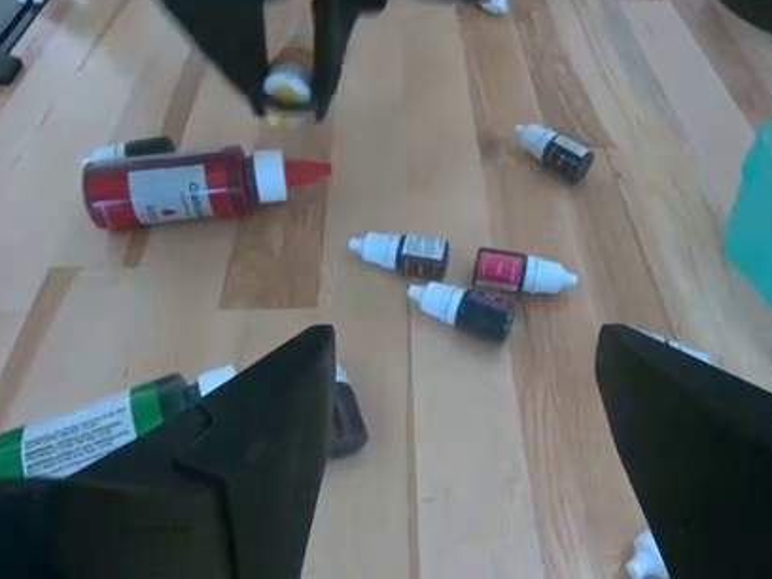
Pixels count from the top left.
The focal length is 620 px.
If I put my fingers on the right side of the dark food coloring bottle near (555,150), from the camera's view, are they between the dark food coloring bottle near (555,150) and the green bottle near (52,447)?
Answer: No
To make 'the green bottle near (52,447) is ___ the camera than the dark food coloring bottle near (555,150)' true, which would you put in the blank, closer to or farther from?
Answer: Closer to
If the dark food coloring bottle near (555,150) and the green bottle near (52,447) were lined up directly in front of the lens without changing how far each is from it, which would stay fully visible, the green bottle near (52,447) or the dark food coloring bottle near (555,150)?
Answer: The green bottle
Which side should I shove the dark food coloring bottle near (555,150) from, right or left, so it slides out of the frame across the closer side edge?
Answer: Left
